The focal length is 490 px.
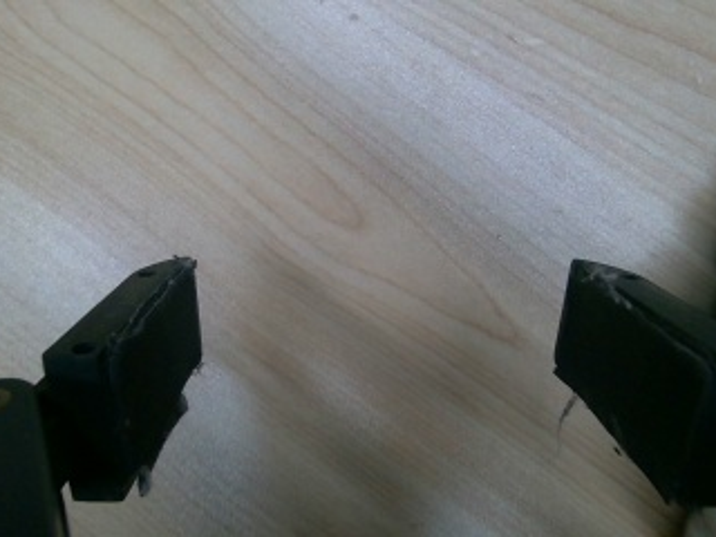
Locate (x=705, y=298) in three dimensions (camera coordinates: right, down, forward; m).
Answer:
(0.087, 0.008, 0.125)

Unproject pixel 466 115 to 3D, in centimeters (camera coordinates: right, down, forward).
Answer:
(2.7, -3.9, 12.4)

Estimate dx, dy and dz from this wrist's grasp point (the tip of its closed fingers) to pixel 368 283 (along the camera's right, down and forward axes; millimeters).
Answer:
(-1, -3, 10)

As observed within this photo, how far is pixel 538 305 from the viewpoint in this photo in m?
0.12

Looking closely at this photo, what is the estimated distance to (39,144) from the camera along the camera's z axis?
0.397 ft

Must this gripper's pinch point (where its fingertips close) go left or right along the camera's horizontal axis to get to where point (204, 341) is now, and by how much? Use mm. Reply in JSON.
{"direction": "left", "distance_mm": 43}

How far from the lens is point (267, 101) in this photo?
4.84 inches

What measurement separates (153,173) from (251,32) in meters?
0.04

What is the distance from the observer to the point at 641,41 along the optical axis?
12.6cm

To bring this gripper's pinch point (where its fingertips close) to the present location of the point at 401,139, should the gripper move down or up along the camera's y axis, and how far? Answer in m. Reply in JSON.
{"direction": "up", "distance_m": 0.039}

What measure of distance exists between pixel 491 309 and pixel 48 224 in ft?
0.38

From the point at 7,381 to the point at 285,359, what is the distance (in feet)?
0.21

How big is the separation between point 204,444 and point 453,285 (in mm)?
74

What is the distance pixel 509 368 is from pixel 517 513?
3.6 centimetres

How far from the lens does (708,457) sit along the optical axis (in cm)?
6.8

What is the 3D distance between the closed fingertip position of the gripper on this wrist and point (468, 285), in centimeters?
2.6

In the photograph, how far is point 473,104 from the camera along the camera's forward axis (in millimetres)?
124

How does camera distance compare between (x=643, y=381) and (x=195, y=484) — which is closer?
(x=643, y=381)

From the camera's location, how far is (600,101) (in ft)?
0.41

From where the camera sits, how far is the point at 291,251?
0.402ft

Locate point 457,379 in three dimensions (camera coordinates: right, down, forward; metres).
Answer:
(0.025, 0.028, 0.123)

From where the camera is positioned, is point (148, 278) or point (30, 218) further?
point (30, 218)

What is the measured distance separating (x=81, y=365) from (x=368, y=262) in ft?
0.24

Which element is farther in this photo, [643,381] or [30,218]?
[30,218]

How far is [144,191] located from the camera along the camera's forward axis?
12.2cm
